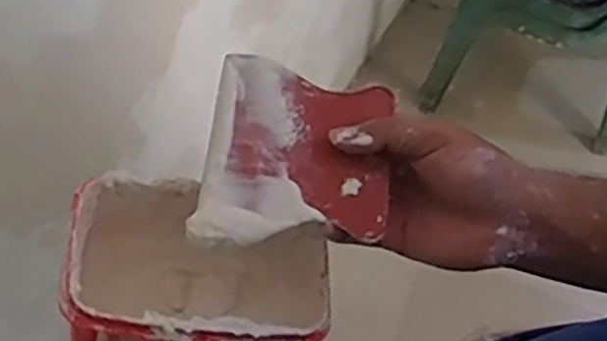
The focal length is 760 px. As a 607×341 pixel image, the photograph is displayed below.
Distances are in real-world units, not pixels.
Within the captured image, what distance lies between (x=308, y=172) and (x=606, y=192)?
16.9 centimetres

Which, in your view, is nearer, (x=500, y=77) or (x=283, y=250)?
(x=283, y=250)

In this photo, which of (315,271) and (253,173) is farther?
(315,271)

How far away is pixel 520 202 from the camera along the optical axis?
0.421 meters

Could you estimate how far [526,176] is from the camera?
425 mm

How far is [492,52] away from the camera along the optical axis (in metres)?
1.805

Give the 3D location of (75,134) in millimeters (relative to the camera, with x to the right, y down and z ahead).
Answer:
(-253, -40, 844)

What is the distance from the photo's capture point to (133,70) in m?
0.870

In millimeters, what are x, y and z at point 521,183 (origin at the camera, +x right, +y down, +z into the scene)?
(121, 7, 422)

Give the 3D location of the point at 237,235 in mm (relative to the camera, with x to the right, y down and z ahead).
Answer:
(-36, 36, 419)

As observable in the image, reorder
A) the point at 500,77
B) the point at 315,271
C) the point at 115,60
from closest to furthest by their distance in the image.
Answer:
the point at 315,271
the point at 115,60
the point at 500,77

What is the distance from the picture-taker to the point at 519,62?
5.894 feet

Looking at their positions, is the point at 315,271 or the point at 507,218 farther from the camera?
the point at 315,271

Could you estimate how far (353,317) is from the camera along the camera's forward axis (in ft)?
5.007

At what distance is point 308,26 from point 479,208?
0.925 metres

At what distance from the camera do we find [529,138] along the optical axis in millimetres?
1834

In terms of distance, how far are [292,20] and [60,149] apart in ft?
1.741

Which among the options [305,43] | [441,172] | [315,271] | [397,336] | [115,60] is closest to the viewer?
[441,172]

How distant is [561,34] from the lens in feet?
4.588

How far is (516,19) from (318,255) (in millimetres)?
1064

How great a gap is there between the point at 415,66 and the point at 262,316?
1.459m

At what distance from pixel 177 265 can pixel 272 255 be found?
0.211 ft

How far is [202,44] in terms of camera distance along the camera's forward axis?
91.2 cm
